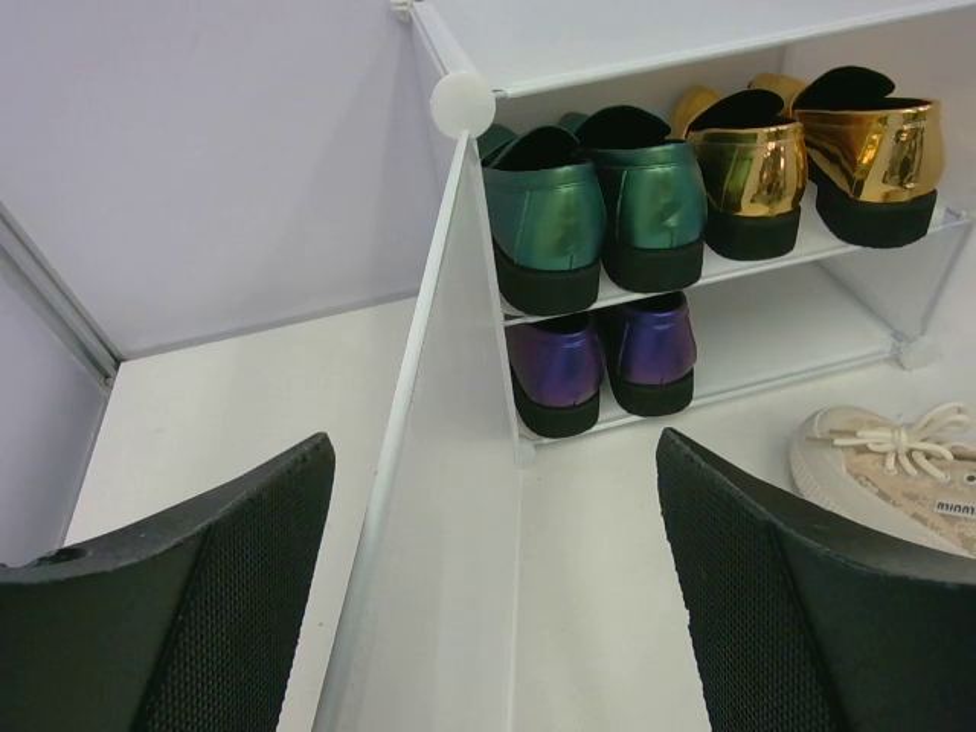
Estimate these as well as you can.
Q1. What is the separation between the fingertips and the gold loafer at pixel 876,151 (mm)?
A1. 438 millimetres

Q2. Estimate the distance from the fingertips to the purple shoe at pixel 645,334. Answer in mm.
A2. 381 millimetres

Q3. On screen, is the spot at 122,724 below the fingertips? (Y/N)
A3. Y

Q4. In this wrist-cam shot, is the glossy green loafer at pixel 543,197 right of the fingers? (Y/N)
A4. Y

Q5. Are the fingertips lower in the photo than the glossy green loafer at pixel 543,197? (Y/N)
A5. Y

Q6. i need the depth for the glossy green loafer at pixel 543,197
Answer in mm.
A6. 401 millimetres

